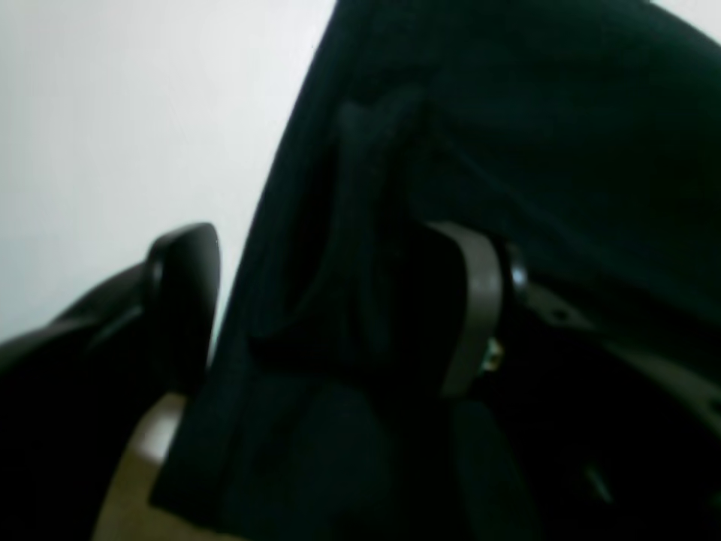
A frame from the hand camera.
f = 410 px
What's the camera's distance to the spot at pixel (214, 126)? Answer: 151 mm
how far is it the spot at pixel (281, 38) to the spot at pixel (123, 26) Answer: 61 mm
What's the length of the vector from the spot at pixel (228, 148) to the spot at pixel (42, 54)? Answer: 81 mm
How far into the scene is the spot at pixel (228, 148), counting from the camera? Answer: 151 mm
Let me know the depth of the spot at pixel (123, 26). Answer: 147 mm
depth from camera for the spot at pixel (170, 98) Answer: 149 mm
